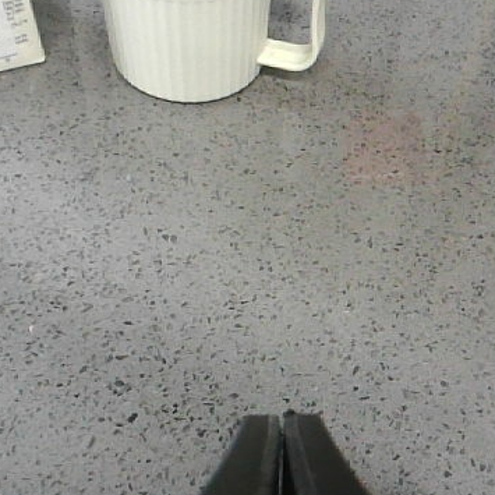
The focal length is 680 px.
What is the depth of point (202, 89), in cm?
32.1
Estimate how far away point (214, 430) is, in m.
0.233
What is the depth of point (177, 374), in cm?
24.5
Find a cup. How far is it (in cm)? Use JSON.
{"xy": [187, 28], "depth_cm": 29.4}
